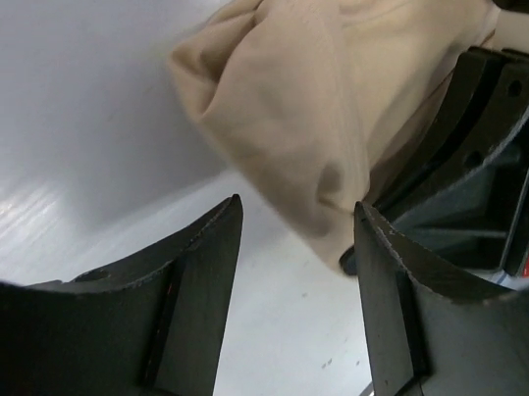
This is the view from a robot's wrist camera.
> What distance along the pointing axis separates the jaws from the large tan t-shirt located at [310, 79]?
About 4 cm.
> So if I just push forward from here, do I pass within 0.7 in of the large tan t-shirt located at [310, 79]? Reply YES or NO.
NO.
